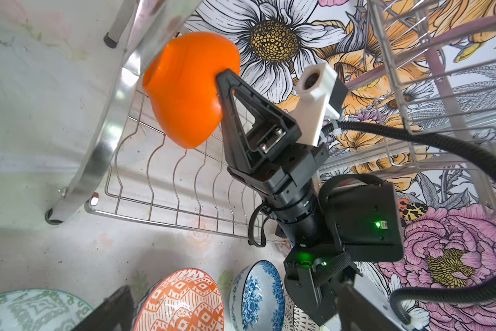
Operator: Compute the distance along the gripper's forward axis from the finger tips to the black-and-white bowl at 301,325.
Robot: 204mm
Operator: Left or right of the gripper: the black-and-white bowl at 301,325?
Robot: right
